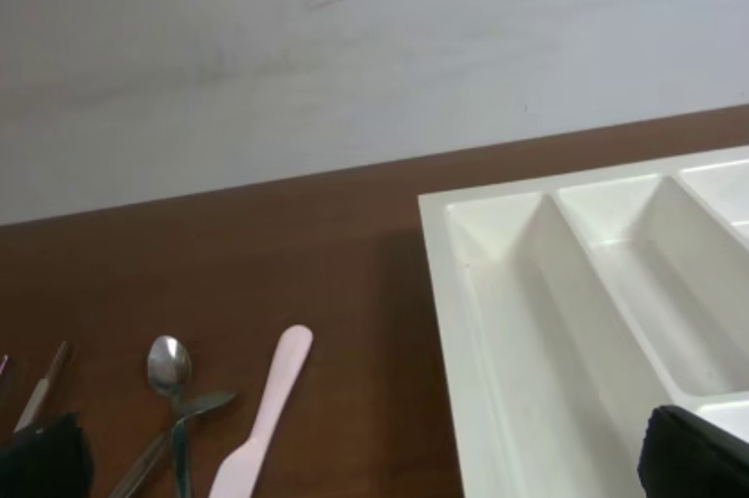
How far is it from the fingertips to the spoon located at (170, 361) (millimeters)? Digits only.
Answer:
304
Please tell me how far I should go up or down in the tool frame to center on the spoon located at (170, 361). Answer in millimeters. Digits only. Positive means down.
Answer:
162
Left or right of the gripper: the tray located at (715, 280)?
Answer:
right
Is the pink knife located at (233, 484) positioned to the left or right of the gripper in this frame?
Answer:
left
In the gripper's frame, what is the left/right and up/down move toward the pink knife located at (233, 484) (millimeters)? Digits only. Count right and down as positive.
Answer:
-70, 176
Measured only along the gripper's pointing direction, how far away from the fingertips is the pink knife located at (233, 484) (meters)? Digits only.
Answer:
0.142
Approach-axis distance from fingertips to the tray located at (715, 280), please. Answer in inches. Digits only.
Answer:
8.9
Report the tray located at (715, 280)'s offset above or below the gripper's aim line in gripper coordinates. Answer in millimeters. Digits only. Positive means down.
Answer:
103
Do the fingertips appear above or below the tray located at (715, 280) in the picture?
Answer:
below
